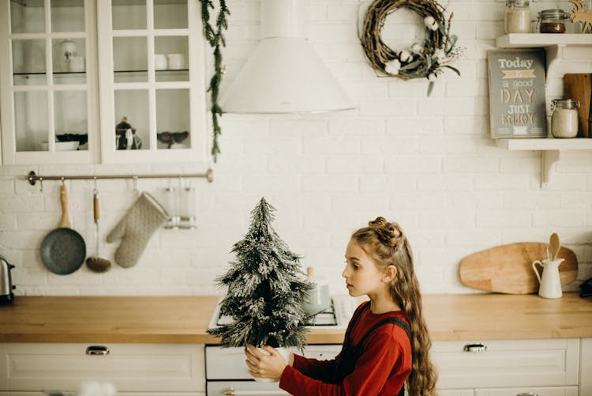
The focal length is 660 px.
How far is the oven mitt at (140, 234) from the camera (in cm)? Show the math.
Opposite edges: (158, 202), (114, 261)
Physical span ≈ 35.5 cm
Span in pixels = √((158 - 114)² + (261 - 202)²) = 74 px
Depth = focal length × physical span / span in pixels = 660 × 35.5 / 74 = 316.6 cm
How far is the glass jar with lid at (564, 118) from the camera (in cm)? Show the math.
Opposite edges: (564, 98), (564, 138)
Physical span ≈ 18.1 cm
Span in pixels = 138 - 98 = 40 px
Depth = focal length × physical span / span in pixels = 660 × 18.1 / 40 = 298.7 cm
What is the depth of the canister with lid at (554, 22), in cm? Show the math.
Opposite edges: (537, 17), (568, 17)
Physical span ≈ 13.7 cm
Span in pixels = 568 - 537 = 31 px
Depth = focal length × physical span / span in pixels = 660 × 13.7 / 31 = 291.7 cm
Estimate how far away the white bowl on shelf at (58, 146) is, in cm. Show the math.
Opposite edges: (41, 146), (79, 146)
Physical span ≈ 17.1 cm
Span in pixels = 79 - 41 = 38 px
Depth = focal length × physical span / span in pixels = 660 × 17.1 / 38 = 297.0 cm
